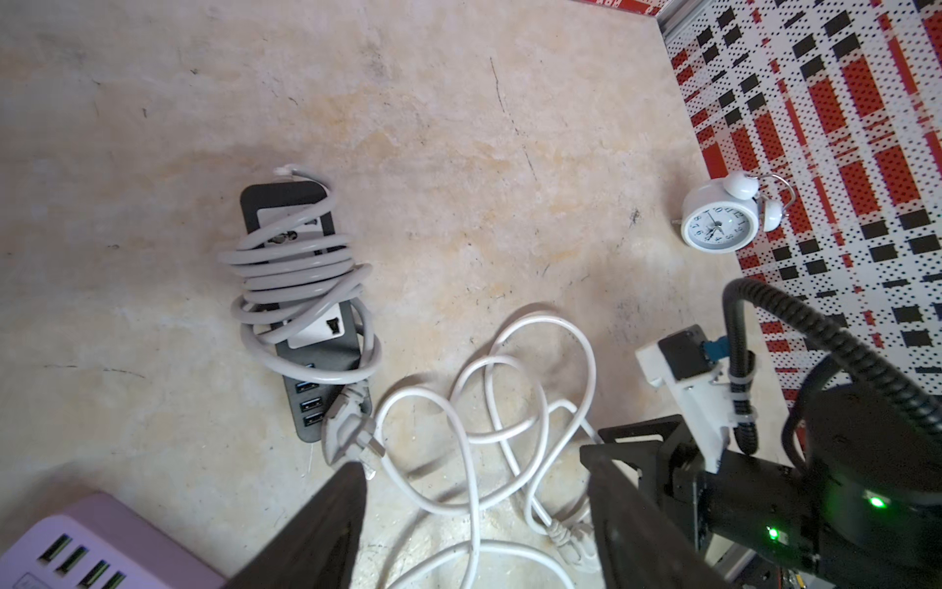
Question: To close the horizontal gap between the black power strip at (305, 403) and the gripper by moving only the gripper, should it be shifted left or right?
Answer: Left

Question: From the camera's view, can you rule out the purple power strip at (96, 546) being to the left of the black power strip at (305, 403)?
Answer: No

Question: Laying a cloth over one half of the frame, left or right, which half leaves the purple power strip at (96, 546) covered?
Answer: Left

